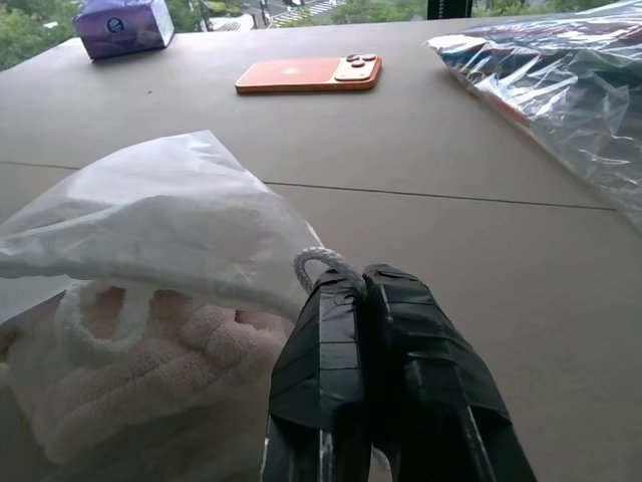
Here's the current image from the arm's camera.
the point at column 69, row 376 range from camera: 0.154 meters
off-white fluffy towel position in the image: column 129, row 366
